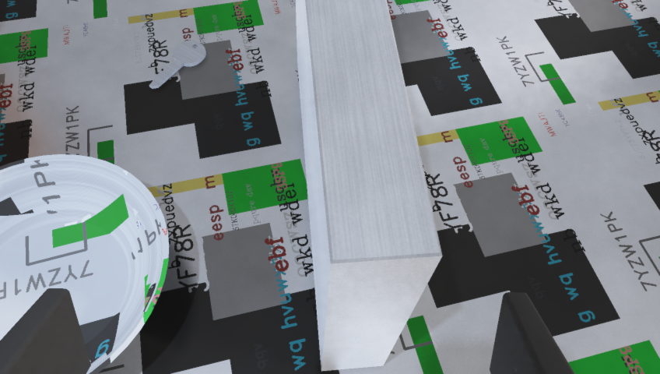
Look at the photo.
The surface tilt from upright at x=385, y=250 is 90 degrees.
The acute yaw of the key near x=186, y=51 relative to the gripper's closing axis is 57 degrees.
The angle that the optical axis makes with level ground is 59 degrees.
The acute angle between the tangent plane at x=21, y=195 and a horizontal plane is 46 degrees.
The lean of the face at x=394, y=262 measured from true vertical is 2 degrees.
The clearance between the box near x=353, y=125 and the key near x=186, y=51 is 7 centimeters.
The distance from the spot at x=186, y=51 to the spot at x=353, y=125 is 26 centimeters.
